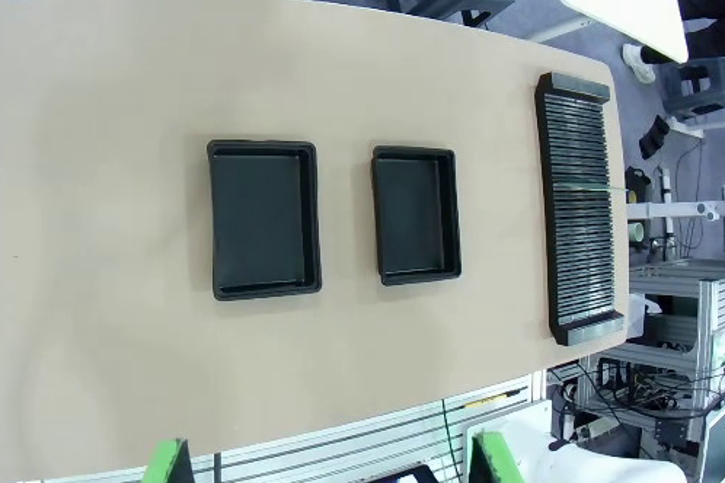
Estimate, in the real 3D scene, the distance from the BCB at pixel column 585, row 191 to the trays at pixel column 262, row 217. In inches, please. Roughly is fine. Just the number.
Answer: 24
Camera-to-trays range? In inches, please. Roughly is fine. Just the number.
Answer: 26
Estimate the actual length of the trays. In inches, please. Roughly is fine. Just the number.
Answer: 8
Check whether the width of the trays is under 10in.
Answer: yes
